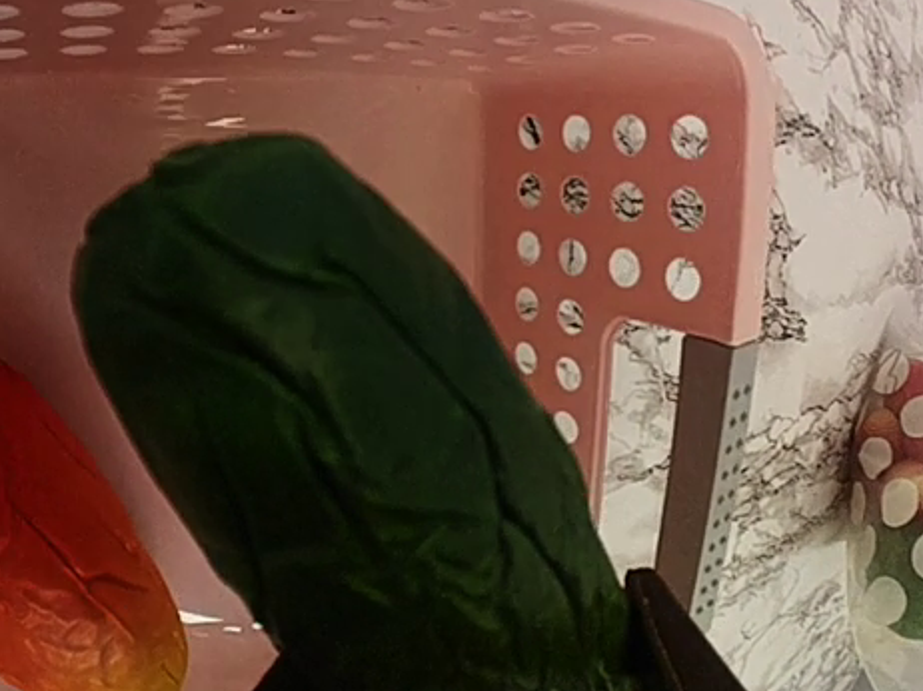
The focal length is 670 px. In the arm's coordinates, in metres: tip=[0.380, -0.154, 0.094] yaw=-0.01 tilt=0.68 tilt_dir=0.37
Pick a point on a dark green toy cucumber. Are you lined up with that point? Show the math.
Dark green toy cucumber: pixel (312, 386)
Where the gripper would land if lowered vertically: (288, 410)
Offset right in the image: about -0.027 m, after correcting for the viewing angle (in raw pixels, the point is right of the landing spot)
Offset up in the image: about 0.045 m
Image right, in the arm's axes = (cos(yaw), sin(yaw)) = (cos(-0.01), sin(-0.01)) = (1.000, -0.010)
Image up, in the arm's axes = (-sin(yaw), cos(yaw)) = (0.010, 1.000)
Move = offset right * image right + offset up * image up = -0.027 * (1.000, -0.010) + 0.045 * (0.010, 1.000) = (-0.027, 0.045) m
Target = tip + move = (0.380, -0.154) + (-0.027, 0.045) = (0.353, -0.109) m
Length of the move = sqrt((-0.027)^2 + 0.045^2) = 0.052 m
Lined up (within 0.02 m)? 0.052 >= 0.02, so no
